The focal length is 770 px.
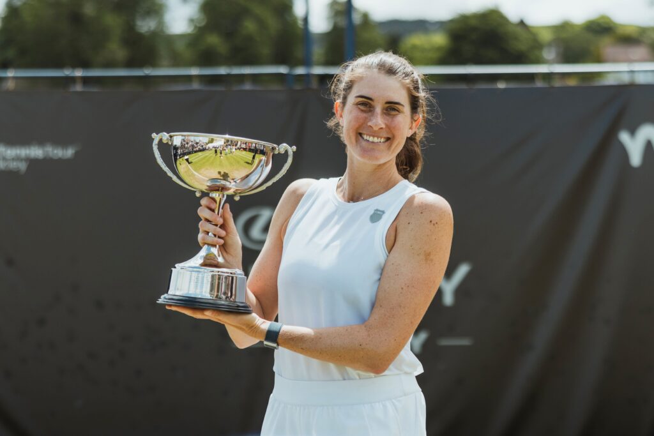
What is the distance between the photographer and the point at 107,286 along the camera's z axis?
166 inches

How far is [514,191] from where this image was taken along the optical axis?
4.13 metres

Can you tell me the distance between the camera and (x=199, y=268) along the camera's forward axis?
6.75ft

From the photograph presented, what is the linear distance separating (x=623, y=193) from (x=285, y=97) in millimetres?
1875

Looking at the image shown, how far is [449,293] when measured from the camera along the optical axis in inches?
163

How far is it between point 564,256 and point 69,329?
2.70 m

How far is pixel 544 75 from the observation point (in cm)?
535

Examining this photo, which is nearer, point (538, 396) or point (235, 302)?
point (235, 302)

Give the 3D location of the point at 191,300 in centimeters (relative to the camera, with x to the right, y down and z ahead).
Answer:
(-35, 21, 198)

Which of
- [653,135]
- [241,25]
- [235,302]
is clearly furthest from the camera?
[241,25]

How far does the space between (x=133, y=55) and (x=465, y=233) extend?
50361mm

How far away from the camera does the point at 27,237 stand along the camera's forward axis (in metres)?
4.25

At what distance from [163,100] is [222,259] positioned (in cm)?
230

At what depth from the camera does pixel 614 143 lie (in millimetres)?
4102

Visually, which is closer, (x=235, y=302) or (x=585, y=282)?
(x=235, y=302)

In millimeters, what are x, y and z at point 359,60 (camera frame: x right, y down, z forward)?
(93, -447, 2191)

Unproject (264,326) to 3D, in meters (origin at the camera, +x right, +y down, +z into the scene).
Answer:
(-0.16, 0.27, 1.95)

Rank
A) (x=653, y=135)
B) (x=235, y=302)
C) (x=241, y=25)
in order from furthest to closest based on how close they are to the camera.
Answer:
(x=241, y=25) → (x=653, y=135) → (x=235, y=302)

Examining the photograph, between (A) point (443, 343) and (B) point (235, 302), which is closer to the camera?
(B) point (235, 302)

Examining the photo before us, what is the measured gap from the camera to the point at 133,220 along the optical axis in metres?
4.22

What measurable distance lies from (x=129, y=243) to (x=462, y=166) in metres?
1.85

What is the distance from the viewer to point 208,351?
13.8 ft

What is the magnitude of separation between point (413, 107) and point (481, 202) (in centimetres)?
207
